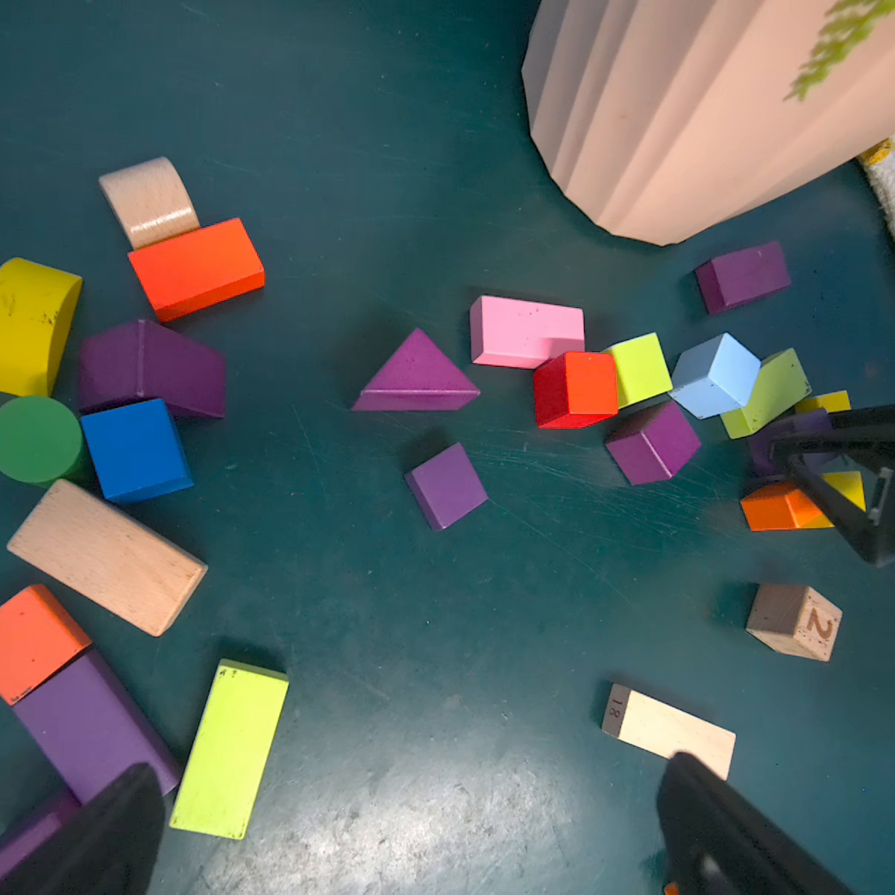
### Are both of these false from the camera's view: 'the cube located at [712, 380] is right of the gripper' and 'the gripper is left of the cube located at [712, 380]'?
a: yes b: no
b: no

### If you covered the half of the photo that does show the cube located at [712, 380], which half would stay visible, right or left?
a: left b: right
a: left

